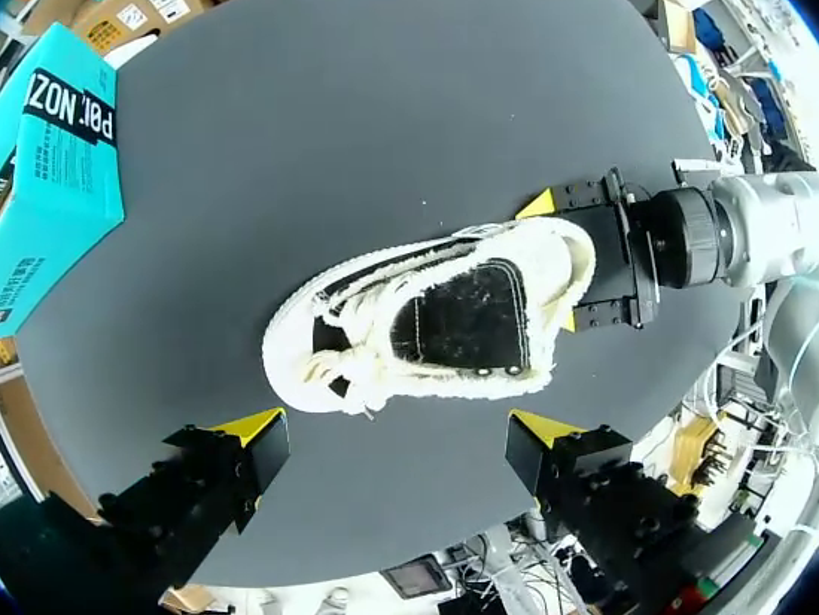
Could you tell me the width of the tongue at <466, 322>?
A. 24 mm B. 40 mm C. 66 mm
C.
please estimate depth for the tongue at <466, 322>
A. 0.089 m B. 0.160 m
B.
